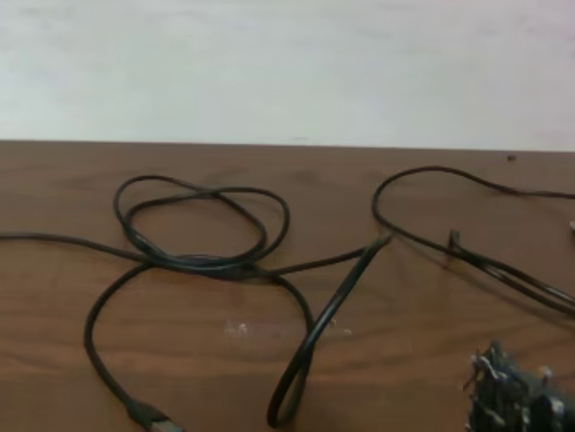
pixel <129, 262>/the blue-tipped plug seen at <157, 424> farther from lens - Pixel <129, 262>
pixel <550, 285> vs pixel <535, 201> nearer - Pixel <550, 285>
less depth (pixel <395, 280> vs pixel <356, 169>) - Pixel <395, 280>
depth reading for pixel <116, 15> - 531 mm
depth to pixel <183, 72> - 572 mm
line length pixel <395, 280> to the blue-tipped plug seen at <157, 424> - 212 mm
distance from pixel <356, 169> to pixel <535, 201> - 165 mm
